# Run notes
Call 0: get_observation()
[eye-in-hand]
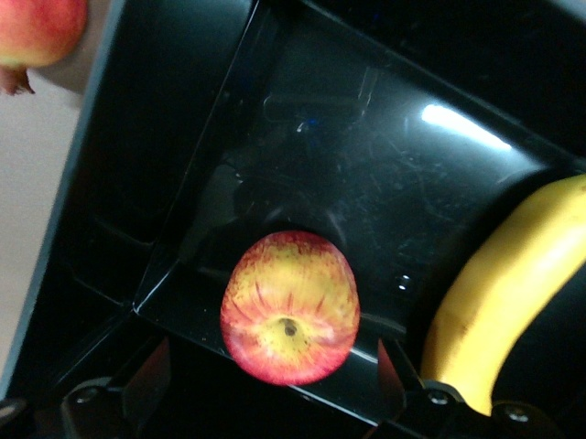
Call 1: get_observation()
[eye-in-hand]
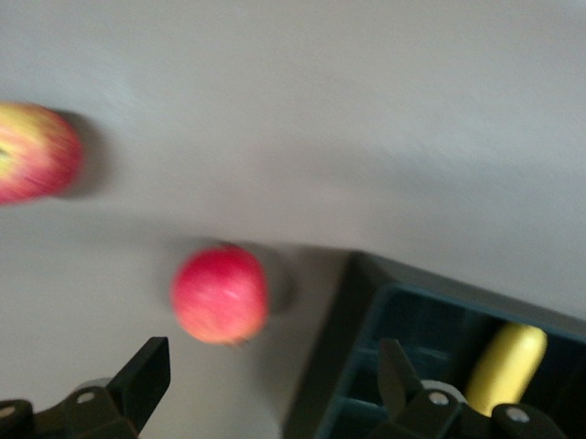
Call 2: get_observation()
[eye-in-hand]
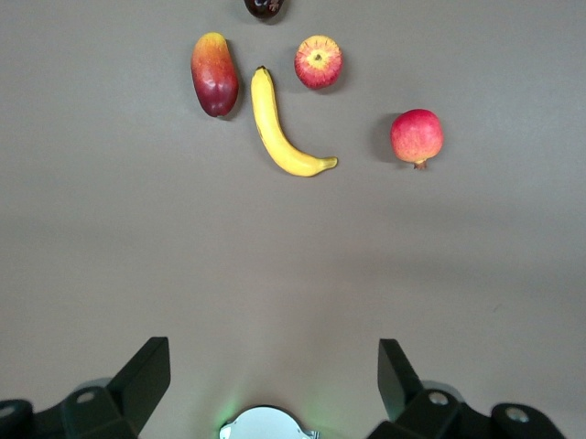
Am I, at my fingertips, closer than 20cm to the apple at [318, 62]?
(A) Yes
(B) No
(B) No
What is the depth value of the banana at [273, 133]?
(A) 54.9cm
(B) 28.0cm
(A) 54.9cm
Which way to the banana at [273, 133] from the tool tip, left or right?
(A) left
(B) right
(A) left
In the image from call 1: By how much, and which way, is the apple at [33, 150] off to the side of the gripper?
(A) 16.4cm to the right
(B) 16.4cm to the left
(B) 16.4cm to the left
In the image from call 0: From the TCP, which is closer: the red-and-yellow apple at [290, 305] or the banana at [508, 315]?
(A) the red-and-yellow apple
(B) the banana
(A) the red-and-yellow apple
